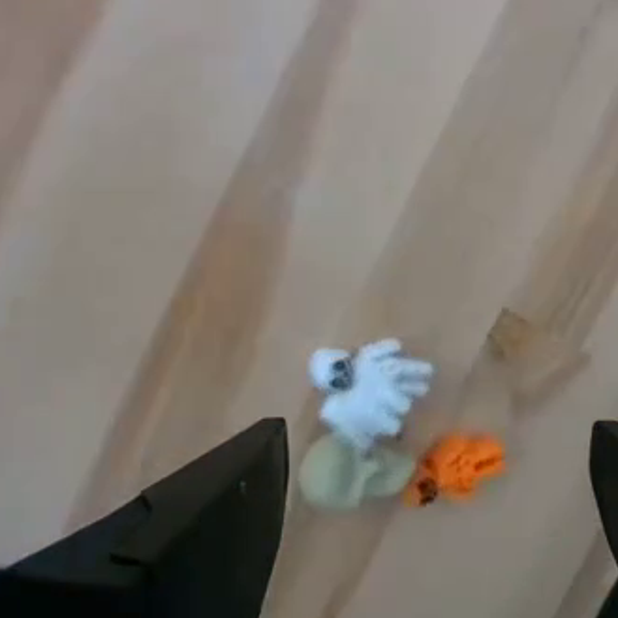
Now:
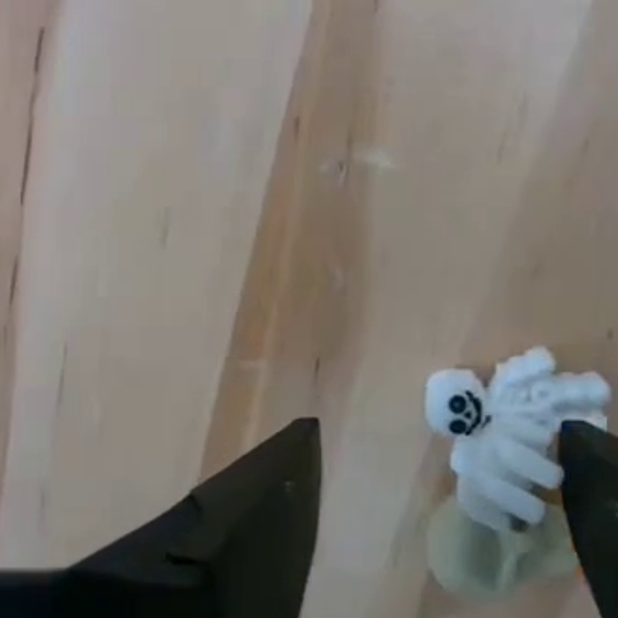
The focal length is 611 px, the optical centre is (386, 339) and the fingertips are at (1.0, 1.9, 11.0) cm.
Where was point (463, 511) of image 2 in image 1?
[332, 445]
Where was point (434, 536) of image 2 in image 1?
[307, 466]
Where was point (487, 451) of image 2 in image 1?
[352, 403]
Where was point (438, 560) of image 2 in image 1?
[309, 483]
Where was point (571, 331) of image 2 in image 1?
[407, 329]
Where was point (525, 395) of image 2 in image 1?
[379, 367]
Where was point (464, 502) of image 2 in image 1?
[333, 438]
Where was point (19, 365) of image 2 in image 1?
out of view
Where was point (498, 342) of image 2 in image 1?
[361, 333]
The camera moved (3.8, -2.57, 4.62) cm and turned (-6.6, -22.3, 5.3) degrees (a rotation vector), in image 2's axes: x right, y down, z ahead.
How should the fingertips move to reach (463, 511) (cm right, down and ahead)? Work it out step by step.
Same point in image 1: (332, 445)
Lens distortion: small
Corrected for the turn = (332, 445) rotated by (6.6, 22.3, -5.3) degrees = (582, 369)
Shift in y = 369 − 511 = -142 px
Pixels from centre = 369 − 339 = 30 px
Depth = (focal length × move down − pixels from centre × move ahead) ÷ shift = (611 × (-2.57) − 30 × 4.62) ÷ (-142) = (-1570.27 − 138.6) ÷ (-142) = -1708.87 ÷ (-142) = 12.0 cm
Right of the camera = (x − centre x) × depth ÷ focal length = (463 − 386) × 12.0 ÷ 611 = 1.5 cm
Down from the camera = (y − centre y) × depth ÷ focal length = (511 − 339) × 12.0 ÷ 611 = 3.4 cm
Offset = (right, down, depth) − fingertips = (1.5, 3.4, 12.0) − (1.0, 1.9, 11.0) = (0.5, 1.5, 1.0) cm
Between the fingers? maybe
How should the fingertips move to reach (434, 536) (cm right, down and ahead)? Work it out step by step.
Same point in image 1: (307, 466)
Lens distortion: small
Corrected for the turn = (307, 466) rotated by (6.6, 22.3, -5.3) degrees = (557, 391)
Shift in y = 391 − 536 = -145 px
Pixels from centre = 391 − 339 = 52 px
Depth = (focal length × move down − pixels from centre × move ahead) ÷ shift = (611 × (-2.57) − 52 × 4.62) ÷ (-145) = (-1570.27 − 240.24) ÷ (-145) = -1810.51 ÷ (-145) = 12.5 cm
Right of the camera = (x − centre x) × depth ÷ focal length = (434 − 386) × 12.5 ÷ 611 = 1.0 cm
Down from the camera = (y − centre y) × depth ÷ focal length = (536 − 339) × 12.5 ÷ 611 = 4.0 cm
Offset = (right, down, depth) − fingertips = (1.0, 4.0, 12.5) − (1.0, 1.9, 11.0) = (0.0, 2.1, 1.5) cm
Between the fingers? no
